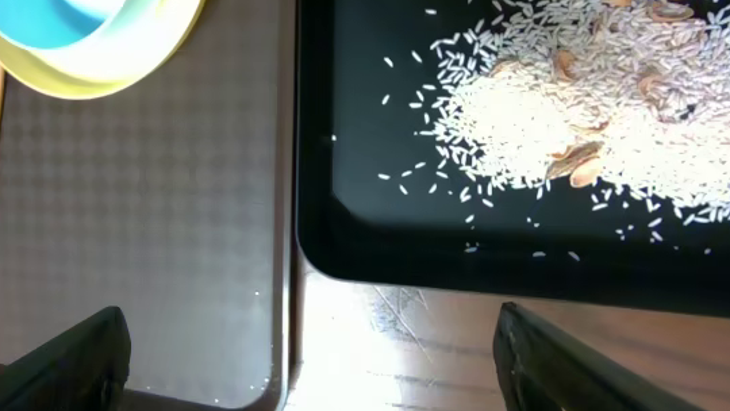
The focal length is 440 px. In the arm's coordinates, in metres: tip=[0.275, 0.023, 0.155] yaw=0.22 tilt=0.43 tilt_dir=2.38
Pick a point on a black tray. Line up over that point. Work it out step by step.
Black tray: pixel (383, 237)
Where the gripper would land: (375, 223)
Gap right in the picture ≈ 0.004 m
Gap up in the picture ≈ -0.008 m
Picture right, in the arm's axes = (cos(yaw), sin(yaw)) = (cos(0.22), sin(0.22)) = (0.976, 0.218)
Picture up, in the arm's axes = (-sin(yaw), cos(yaw)) = (-0.218, 0.976)
Move = gap right × picture right + gap up × picture up = 0.004 × (0.976, 0.218) + (-0.008) × (-0.218, 0.976) = (0.006, -0.007) m
Goal = tip + move = (0.275, 0.023) + (0.006, -0.007) = (0.281, 0.016) m
Length of the move = √(0.006² + (-0.007)²) = 0.009 m
Lined up before the move (within 0.02 m)? 0.009 < 0.02, so yes
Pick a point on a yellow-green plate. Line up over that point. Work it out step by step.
Yellow-green plate: pixel (53, 75)
Where the gripper would land: (375, 223)
Gap right in the picture ≈ -0.214 m
Gap up in the picture ≈ 0.093 m
Picture right, in the arm's axes = (cos(yaw), sin(yaw)) = (cos(0.22), sin(0.22)) = (0.976, 0.218)
Picture up, in the arm's axes = (-sin(yaw), cos(yaw)) = (-0.218, 0.976)
Move = gap right × picture right + gap up × picture up = -0.214 × (0.976, 0.218) + 0.093 × (-0.218, 0.976) = (-0.229, 0.044) m
Goal = tip + move = (0.275, 0.023) + (-0.229, 0.044) = (0.046, 0.067) m
Length of the move = √((-0.229)² + 0.044²) = 0.233 m
Lined up before the move (within 0.02 m)? 0.233 ≥ 0.02, so no
